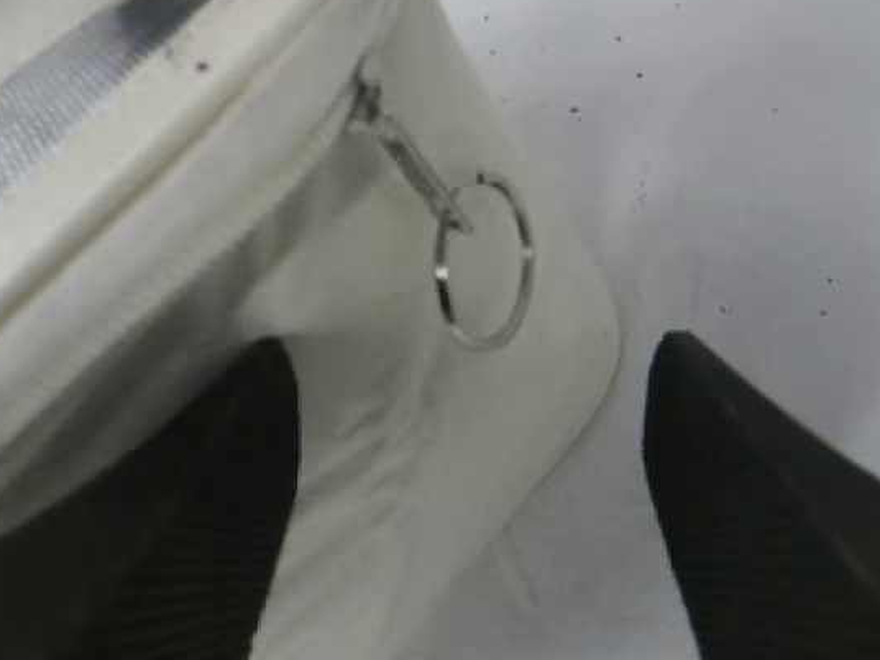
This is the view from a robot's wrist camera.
(1) Compute the left/right, up/down and forward/back components of the move to the bag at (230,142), in the hand frame.
Solution: 2.7 centimetres to the left, 4.5 centimetres up and 1.1 centimetres back.
